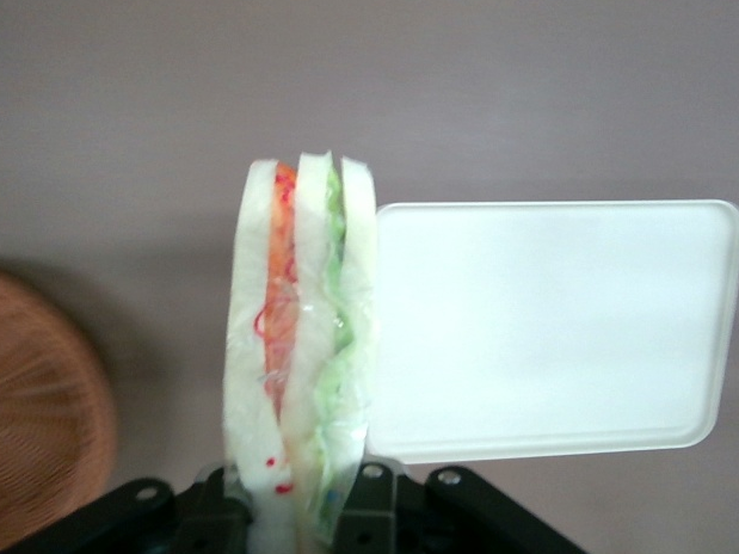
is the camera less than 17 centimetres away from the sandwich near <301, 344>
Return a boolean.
true
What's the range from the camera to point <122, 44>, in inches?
15.5 inches
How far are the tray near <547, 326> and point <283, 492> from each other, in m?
0.415 metres
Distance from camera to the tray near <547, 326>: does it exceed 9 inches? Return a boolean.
true
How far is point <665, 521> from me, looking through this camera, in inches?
20.5 inches
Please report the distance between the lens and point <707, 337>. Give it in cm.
48.4 centimetres
